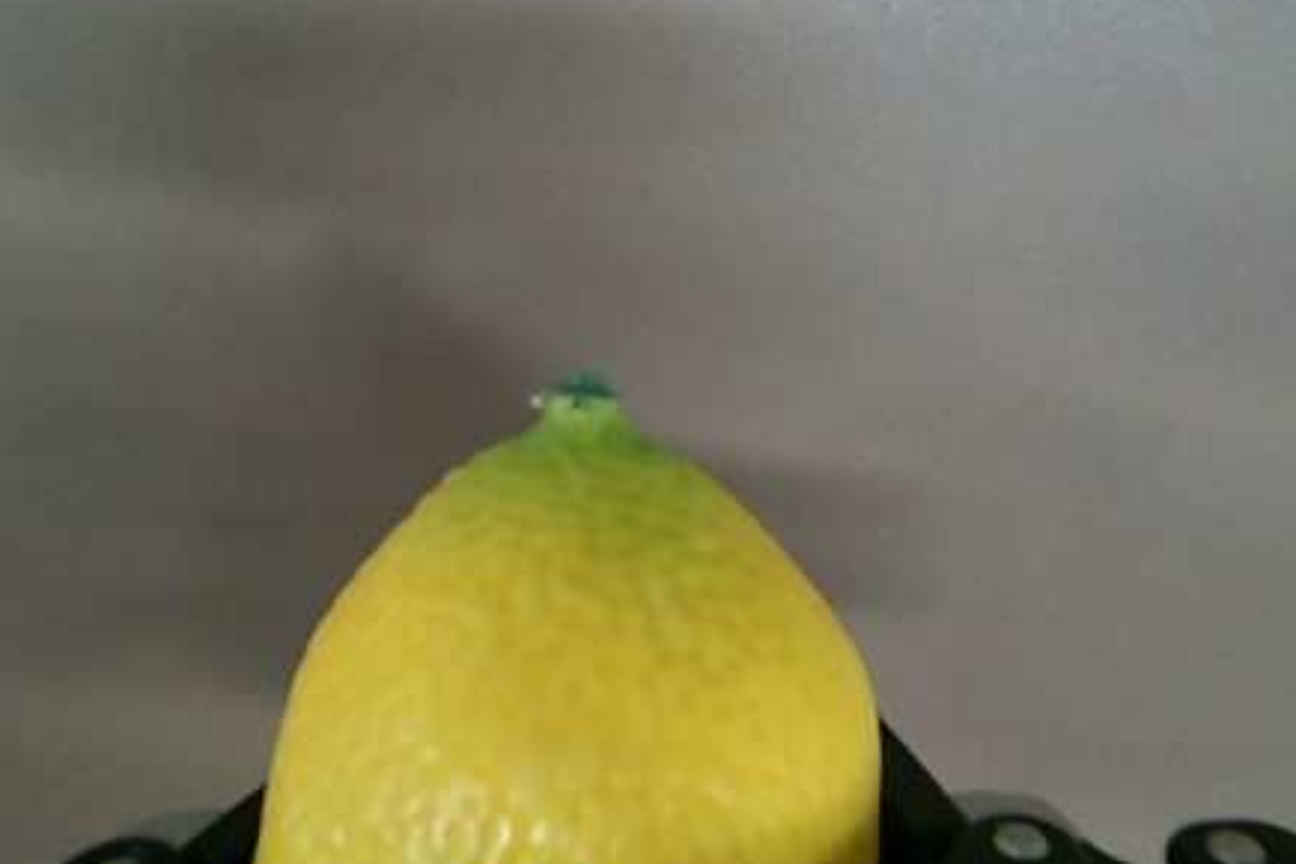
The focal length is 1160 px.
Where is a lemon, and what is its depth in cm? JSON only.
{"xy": [579, 752], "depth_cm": 9.1}
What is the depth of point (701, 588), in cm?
10.4
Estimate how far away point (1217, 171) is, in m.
0.19
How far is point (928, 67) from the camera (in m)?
0.19
